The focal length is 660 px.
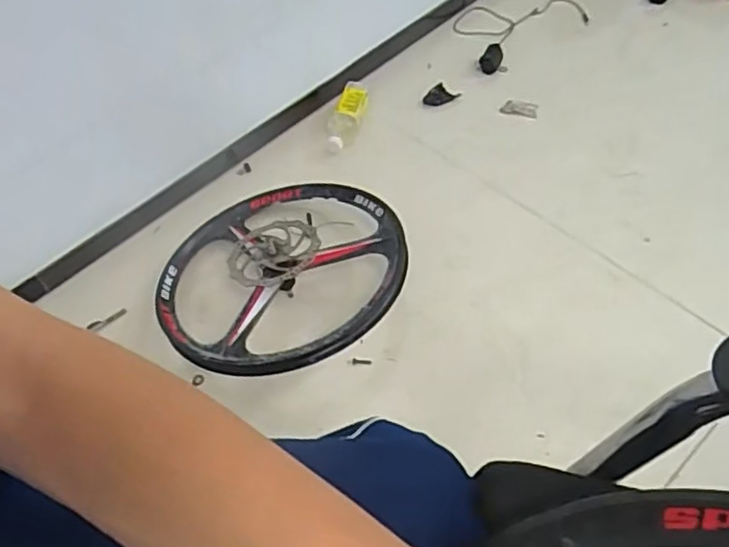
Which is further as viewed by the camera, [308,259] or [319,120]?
[319,120]

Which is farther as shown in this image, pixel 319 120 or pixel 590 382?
pixel 319 120

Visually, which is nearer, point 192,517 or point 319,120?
point 192,517

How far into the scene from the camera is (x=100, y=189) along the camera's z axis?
1.05 meters

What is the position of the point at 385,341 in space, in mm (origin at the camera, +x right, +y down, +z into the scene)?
(31, 107, 1042)

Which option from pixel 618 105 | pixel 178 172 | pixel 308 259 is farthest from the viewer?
pixel 618 105

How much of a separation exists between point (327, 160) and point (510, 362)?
54.0 centimetres

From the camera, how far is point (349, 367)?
3.422 feet

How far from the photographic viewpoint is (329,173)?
1310 millimetres

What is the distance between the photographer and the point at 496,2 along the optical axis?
63.09 inches

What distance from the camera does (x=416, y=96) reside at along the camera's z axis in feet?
4.65

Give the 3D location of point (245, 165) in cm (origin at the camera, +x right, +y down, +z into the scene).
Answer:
(-24.0, -21.6, 131.4)

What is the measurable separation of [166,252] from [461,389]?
593 mm

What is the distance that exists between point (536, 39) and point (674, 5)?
1.008ft

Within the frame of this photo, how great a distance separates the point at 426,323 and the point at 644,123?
0.72 meters

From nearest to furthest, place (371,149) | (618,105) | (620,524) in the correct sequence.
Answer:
(620,524) < (371,149) < (618,105)

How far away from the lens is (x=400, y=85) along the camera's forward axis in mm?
1441

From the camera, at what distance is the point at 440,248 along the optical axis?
1.24m

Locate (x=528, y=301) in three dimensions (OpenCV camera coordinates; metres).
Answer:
(0.283, 0.049, 1.167)

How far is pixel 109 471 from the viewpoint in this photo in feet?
0.86

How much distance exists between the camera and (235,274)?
1030 mm

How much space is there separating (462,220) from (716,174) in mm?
546

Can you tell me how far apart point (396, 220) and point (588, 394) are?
410mm
